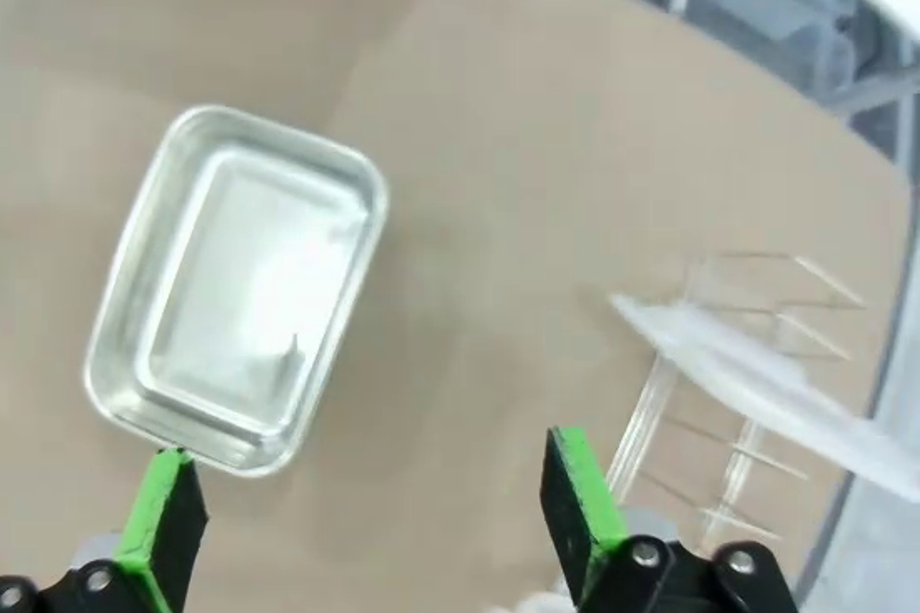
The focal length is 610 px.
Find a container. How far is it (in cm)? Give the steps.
Location: (249, 236)
Opposite edges: (119, 247), (343, 330)
Size in the image = sqrt((343 - 119)**2 + (330 - 247)**2) = 239 px
Real size ~ 14.8 cm
Distance from the camera = focal length * real size / size in the image = 610 * 14.8 / 239 = 37.8 cm
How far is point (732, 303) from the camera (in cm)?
37.8
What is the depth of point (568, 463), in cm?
11.9
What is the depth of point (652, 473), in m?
0.38
